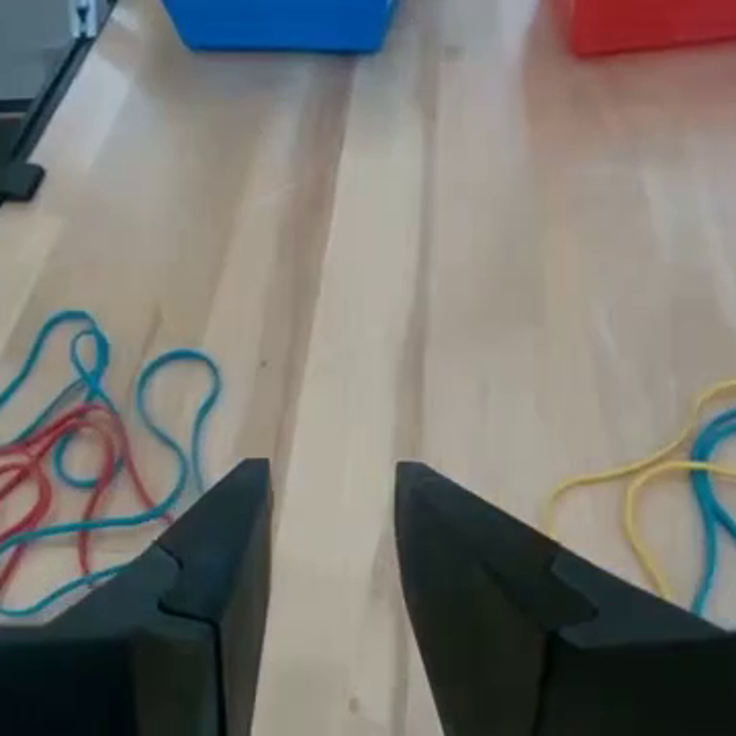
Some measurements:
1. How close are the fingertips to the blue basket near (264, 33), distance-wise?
About 36.1 cm from the blue basket near (264, 33).
